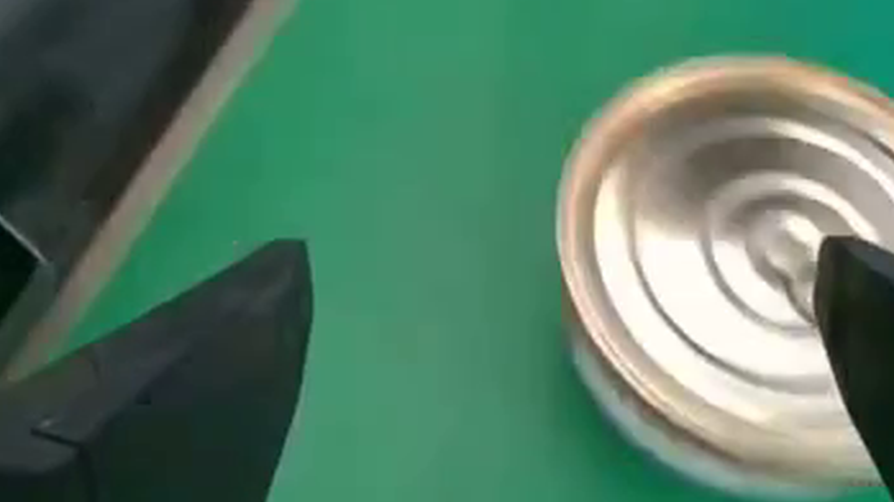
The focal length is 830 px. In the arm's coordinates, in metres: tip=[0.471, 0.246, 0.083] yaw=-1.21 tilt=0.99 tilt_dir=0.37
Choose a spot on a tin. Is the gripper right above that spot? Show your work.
Tin: at (785, 244)
Going straight down, the gripper lands at: (540, 444)
Offset right in the picture ≈ 0.043 m
Offset up in the picture ≈ 0.024 m
Picture right, in the arm's axes = (cos(yaw), sin(yaw)) = (cos(-1.21), sin(-1.21)) = (0.353, -0.936)
Picture up, in the arm's axes = (-sin(yaw), cos(yaw)) = (0.936, 0.353)
Move = offset right × picture right + offset up × picture up = 0.043 × (0.353, -0.936) + 0.024 × (0.936, 0.353) = (0.038, -0.032) m
Goal = tip + move = (0.471, 0.246) + (0.038, -0.032) = (0.509, 0.214) m
Distance to move = √(0.038² + (-0.032)²) = 0.050 m
Lined up (within 0.02 m)? 0.050 ≥ 0.02, so no
